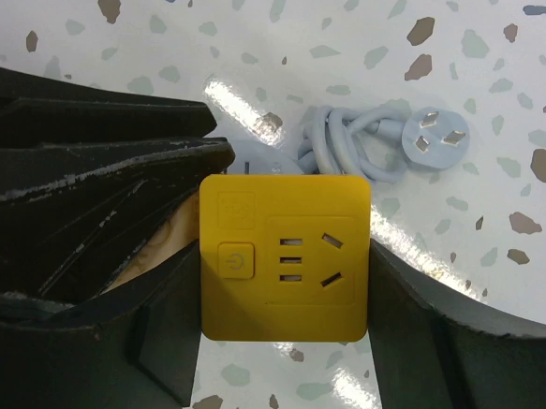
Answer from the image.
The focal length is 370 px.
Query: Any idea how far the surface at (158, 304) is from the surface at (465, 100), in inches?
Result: Roughly 8.6 inches.
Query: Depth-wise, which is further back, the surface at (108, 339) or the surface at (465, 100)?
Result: The surface at (465, 100).
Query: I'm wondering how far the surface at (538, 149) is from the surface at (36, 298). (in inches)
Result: Roughly 10.5 inches.
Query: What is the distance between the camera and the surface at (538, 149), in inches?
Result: Roughly 8.6 inches.
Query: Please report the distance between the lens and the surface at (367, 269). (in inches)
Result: Roughly 5.0 inches.
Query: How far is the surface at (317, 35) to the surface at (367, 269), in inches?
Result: Roughly 6.5 inches.
